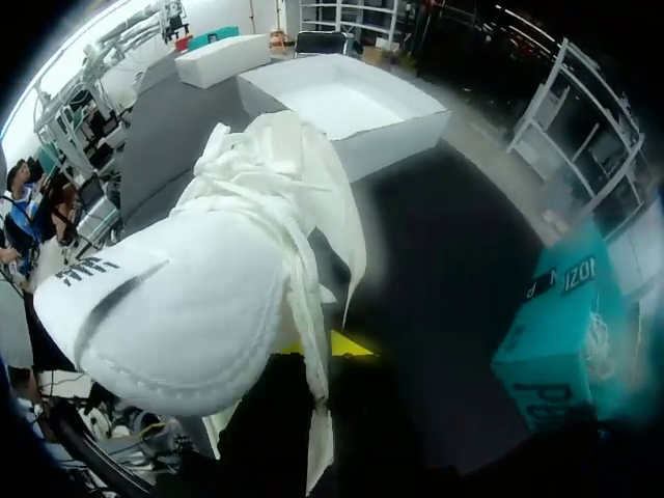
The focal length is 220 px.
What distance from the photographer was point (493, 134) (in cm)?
181.7

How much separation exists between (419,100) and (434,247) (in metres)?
0.301

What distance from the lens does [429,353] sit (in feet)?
0.750

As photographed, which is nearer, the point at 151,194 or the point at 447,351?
the point at 447,351

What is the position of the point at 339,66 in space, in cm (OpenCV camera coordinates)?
(3.9, -49.1, 43.4)

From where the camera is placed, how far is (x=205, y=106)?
47.7 cm

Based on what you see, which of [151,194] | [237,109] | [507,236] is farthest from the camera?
[237,109]

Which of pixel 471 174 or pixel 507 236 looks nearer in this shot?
pixel 507 236

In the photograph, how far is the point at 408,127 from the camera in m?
0.281

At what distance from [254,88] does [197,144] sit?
0.182 m

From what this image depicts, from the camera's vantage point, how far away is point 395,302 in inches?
10.12

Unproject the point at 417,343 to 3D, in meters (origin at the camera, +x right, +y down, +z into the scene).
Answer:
(0.113, 0.115, 0.235)

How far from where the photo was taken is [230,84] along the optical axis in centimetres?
54.1

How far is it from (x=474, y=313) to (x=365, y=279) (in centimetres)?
17.0

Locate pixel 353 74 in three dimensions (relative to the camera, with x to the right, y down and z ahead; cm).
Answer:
(7.2, -45.5, 42.8)

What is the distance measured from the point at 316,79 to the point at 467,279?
592mm

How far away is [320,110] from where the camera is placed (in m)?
0.425

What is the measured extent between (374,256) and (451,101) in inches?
122.20

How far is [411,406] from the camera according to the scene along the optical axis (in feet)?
0.657

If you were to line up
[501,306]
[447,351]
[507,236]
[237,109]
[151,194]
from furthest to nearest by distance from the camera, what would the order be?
[237,109]
[151,194]
[507,236]
[501,306]
[447,351]

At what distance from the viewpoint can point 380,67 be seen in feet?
6.908

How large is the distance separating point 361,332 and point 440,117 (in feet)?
1.252

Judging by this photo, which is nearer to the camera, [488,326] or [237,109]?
[488,326]
